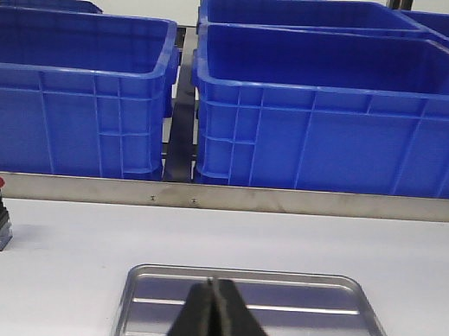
(1) How far must you still advance to be level with the grey metal tray at pixel (320,319)?
a. 23.7 cm
b. 230.1 cm
c. 107.8 cm
d. 50.5 cm
Solution: a
(2) left or right for the grey metal tray at pixel (320,319)
a. left
b. right
Solution: b
